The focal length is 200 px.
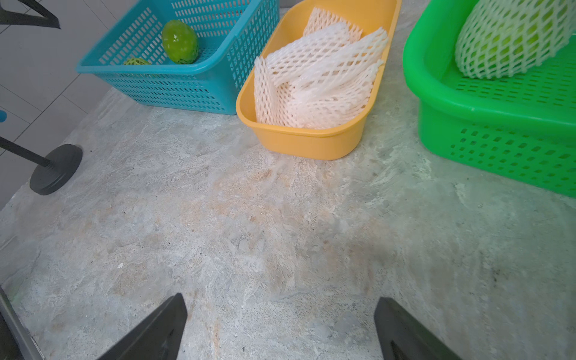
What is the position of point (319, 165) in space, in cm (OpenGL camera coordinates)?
(5.3, 3.0, -26.4)

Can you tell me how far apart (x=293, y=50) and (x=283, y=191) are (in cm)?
16.7

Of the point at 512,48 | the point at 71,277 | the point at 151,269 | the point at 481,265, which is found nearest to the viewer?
the point at 481,265

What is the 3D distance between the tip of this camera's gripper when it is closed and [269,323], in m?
0.131

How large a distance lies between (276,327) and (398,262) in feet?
0.438

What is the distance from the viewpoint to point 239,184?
0.951 ft

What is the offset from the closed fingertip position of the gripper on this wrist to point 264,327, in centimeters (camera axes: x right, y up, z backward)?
(-1.6, -7.8, -10.9)

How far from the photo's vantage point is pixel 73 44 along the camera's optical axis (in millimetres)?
518

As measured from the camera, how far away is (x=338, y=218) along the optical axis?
0.229 meters

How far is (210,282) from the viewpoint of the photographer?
0.787 ft

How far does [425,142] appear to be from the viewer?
221 mm

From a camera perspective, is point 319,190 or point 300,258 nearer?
point 300,258

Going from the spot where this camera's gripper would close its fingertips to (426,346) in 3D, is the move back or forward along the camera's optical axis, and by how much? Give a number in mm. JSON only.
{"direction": "back", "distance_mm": 32}

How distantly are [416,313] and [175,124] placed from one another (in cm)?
44.9

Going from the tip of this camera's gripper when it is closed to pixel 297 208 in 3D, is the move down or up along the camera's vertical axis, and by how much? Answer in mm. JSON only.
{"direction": "up", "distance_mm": 30}

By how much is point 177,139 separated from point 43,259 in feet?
0.952

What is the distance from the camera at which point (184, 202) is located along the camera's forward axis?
30.5cm

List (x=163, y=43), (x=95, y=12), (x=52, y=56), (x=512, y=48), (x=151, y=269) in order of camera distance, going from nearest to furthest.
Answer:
(x=512, y=48), (x=151, y=269), (x=163, y=43), (x=52, y=56), (x=95, y=12)

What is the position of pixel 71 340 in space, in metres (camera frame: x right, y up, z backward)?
(-0.269, -0.179, -0.259)

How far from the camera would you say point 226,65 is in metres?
0.271

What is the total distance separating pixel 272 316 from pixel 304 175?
0.154 m

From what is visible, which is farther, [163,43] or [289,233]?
[163,43]

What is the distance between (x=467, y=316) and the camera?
0.165 m

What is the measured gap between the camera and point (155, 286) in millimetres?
258

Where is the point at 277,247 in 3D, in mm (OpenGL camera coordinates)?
(-2, -61, -235)

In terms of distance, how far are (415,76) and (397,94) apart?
13.5cm

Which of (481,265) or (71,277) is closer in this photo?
(481,265)
